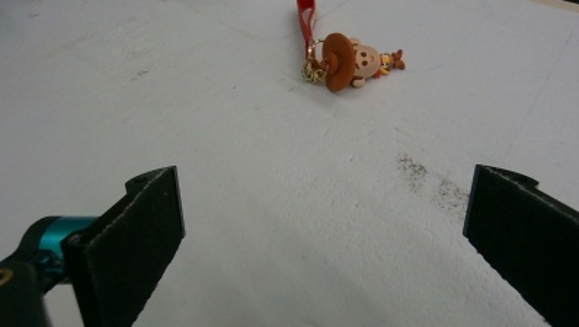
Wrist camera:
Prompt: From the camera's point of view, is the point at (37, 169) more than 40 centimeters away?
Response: No

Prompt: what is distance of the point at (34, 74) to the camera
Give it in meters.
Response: Somewhere near 0.264 meters.

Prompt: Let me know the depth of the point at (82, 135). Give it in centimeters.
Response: It's 21.4 centimeters away.

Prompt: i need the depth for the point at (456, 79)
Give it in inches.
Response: I'd estimate 9.8 inches.

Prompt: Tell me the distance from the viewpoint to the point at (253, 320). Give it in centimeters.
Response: I'd estimate 13.8 centimeters.

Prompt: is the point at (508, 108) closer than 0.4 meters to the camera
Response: Yes

